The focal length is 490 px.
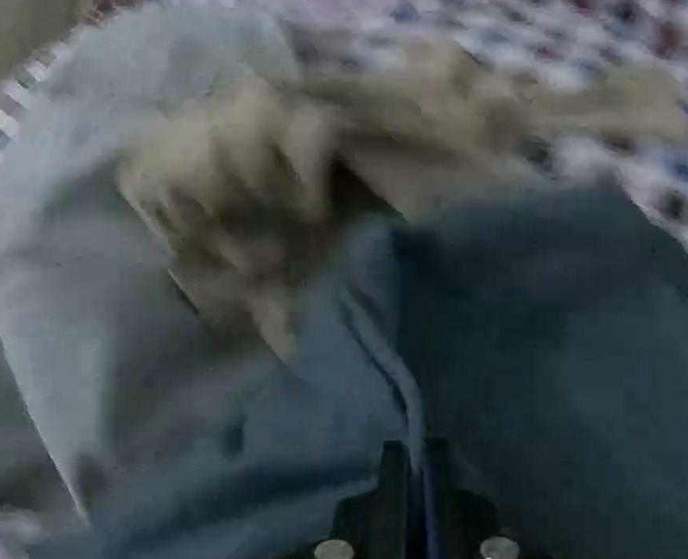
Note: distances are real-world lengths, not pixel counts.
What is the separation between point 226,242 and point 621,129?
284mm

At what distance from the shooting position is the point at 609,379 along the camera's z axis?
0.566 feet

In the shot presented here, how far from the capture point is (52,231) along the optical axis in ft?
0.773

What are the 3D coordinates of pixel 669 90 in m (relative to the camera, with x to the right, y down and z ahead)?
(0.264, -0.169, 0.323)

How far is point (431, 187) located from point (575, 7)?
14.30 inches

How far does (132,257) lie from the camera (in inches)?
9.13

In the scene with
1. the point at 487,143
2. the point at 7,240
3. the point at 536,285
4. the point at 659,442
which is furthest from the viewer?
the point at 487,143

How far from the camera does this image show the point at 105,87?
31.7cm

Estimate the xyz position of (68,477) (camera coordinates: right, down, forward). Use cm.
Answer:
(-14.2, 9.3, 20.2)

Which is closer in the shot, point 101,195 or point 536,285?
point 536,285

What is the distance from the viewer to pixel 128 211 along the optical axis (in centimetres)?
25.7

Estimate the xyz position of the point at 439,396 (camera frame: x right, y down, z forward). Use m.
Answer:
(0.035, 0.043, 0.176)

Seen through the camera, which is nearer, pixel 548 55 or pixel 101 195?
pixel 101 195

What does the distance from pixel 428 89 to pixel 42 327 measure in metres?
0.288

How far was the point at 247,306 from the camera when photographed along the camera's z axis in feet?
0.806

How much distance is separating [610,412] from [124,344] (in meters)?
0.216

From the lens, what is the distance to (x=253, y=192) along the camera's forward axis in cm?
22.0

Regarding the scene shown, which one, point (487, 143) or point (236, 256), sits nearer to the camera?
point (236, 256)

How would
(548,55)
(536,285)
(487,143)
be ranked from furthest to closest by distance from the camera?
(548,55) → (487,143) → (536,285)

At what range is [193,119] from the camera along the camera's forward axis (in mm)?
233

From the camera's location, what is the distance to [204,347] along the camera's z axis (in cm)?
24.1

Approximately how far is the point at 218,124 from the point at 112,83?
0.175 m

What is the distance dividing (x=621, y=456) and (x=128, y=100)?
0.362 meters
